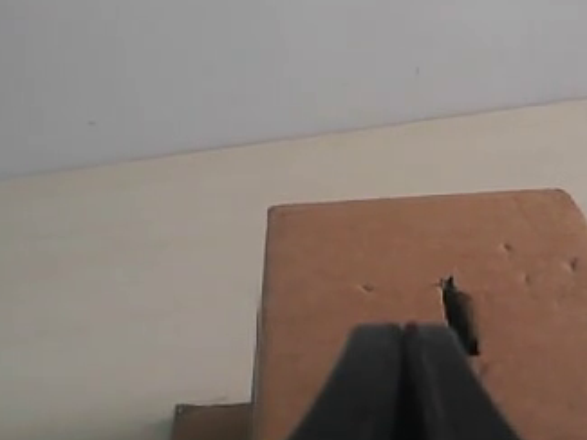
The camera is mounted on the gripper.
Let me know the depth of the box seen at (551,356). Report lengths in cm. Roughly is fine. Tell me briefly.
Somewhere near 28 centimetres.

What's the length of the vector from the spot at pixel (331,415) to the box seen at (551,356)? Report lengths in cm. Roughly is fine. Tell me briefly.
Best guess: 21 centimetres.

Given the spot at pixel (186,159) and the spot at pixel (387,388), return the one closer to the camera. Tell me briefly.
Closer: the spot at pixel (387,388)

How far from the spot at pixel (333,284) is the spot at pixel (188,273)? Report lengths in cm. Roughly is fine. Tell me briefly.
It's about 22 centimetres.

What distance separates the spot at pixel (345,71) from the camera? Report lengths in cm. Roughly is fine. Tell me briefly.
Close to 68 centimetres.

